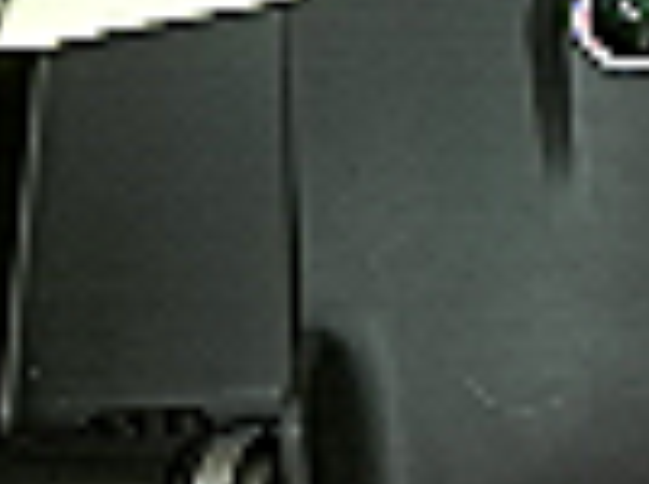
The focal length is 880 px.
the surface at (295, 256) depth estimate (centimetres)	44.7
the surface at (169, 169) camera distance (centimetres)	50.1
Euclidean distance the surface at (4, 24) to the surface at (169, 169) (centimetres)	39.4
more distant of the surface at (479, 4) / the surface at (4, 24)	surface at (4, 24)
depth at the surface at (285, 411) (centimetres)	43.1
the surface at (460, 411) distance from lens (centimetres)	40.8
